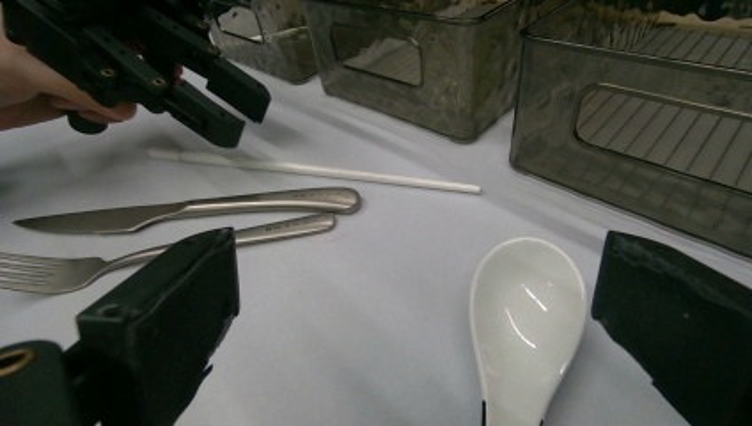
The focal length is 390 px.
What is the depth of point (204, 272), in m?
0.073
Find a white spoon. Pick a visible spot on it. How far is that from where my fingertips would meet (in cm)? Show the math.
Where the fingertips would meet: at (406, 235), depth ~ 11.2 cm
White spoon: at (529, 311), depth ~ 14.6 cm
Forward = object depth - fingertip depth = 14.6 - 11.2 = 3.4 cm
Right of the fingertips ~ 5.0 cm
Down from the fingertips ~ 3.1 cm
Straight-line distance = sqrt(forward**2 + right**2 + down**2) = sqrt(3.4**2 + 5.0**2 + 3.1**2) = 6.8 cm
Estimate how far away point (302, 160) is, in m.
0.262
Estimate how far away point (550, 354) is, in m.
0.134
